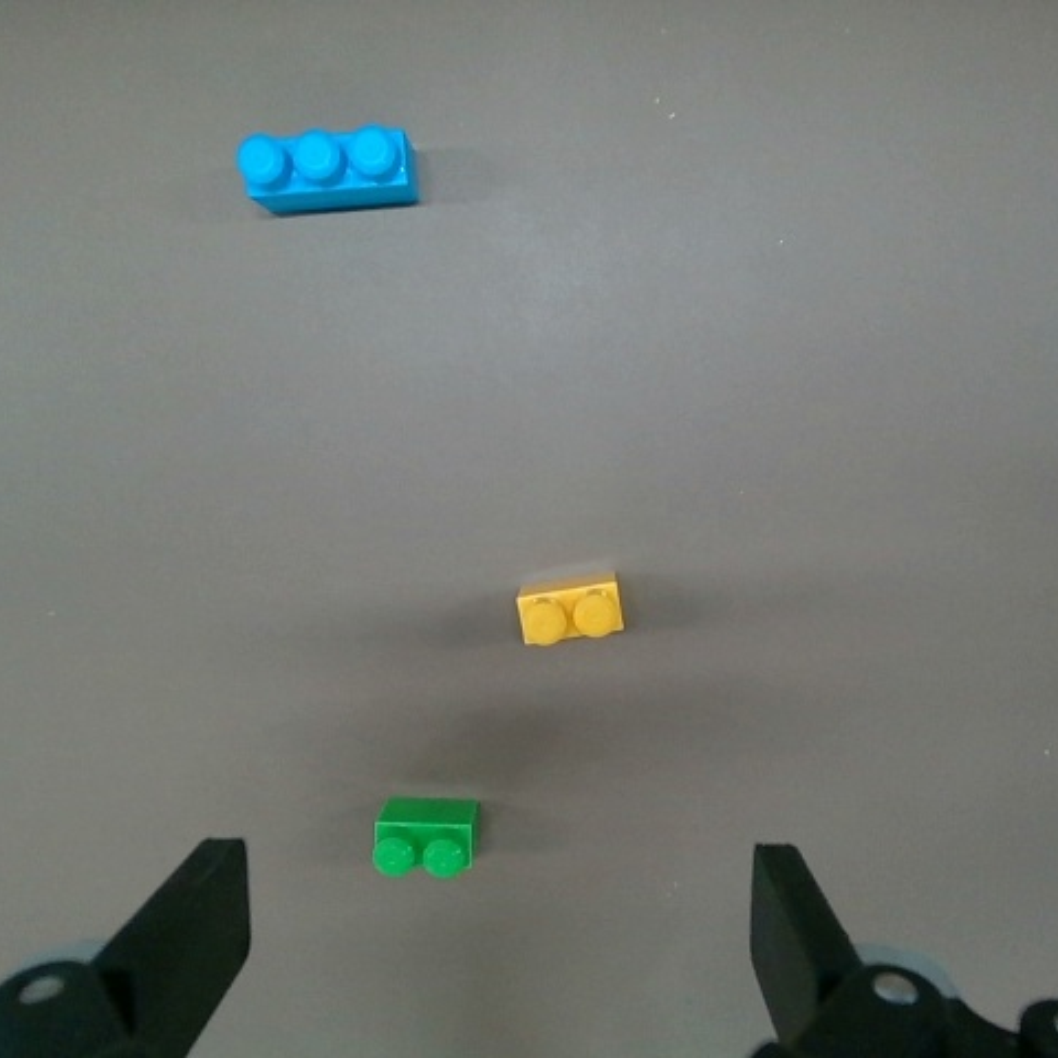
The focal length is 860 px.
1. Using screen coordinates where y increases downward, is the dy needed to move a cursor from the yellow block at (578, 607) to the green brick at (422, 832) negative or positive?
positive
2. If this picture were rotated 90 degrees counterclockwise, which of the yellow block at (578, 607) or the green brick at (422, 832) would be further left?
the yellow block
